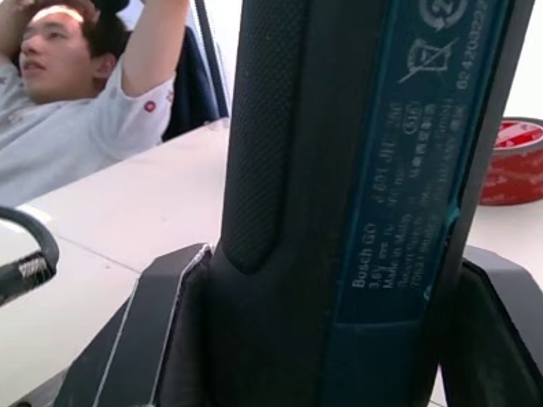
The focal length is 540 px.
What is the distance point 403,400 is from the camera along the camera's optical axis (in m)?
0.074

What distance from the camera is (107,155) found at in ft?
3.188

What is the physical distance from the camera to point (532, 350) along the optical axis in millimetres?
61

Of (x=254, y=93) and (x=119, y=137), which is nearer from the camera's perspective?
(x=254, y=93)

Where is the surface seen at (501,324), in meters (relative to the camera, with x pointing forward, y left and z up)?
(0.066, -0.029, -0.015)

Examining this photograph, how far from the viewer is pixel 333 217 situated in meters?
0.064

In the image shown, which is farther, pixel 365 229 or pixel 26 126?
pixel 26 126

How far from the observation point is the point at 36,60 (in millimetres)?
1012

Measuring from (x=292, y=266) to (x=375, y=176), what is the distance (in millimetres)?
15

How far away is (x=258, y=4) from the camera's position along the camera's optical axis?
0.064 metres

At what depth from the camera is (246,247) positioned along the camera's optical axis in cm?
7.1

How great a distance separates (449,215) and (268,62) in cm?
2.8

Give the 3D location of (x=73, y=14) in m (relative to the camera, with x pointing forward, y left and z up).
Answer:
(1.033, 0.374, 0.356)

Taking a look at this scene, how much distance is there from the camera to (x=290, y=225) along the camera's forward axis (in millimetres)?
67

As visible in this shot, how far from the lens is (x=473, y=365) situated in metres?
0.071

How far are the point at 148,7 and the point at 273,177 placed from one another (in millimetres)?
1013

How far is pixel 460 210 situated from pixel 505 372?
0.020 metres

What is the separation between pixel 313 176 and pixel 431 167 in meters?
0.014

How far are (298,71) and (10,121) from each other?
42.67 inches

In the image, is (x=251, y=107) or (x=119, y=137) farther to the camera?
(x=119, y=137)

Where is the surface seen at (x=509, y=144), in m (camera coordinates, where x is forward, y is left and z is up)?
(0.487, -0.215, 0.053)
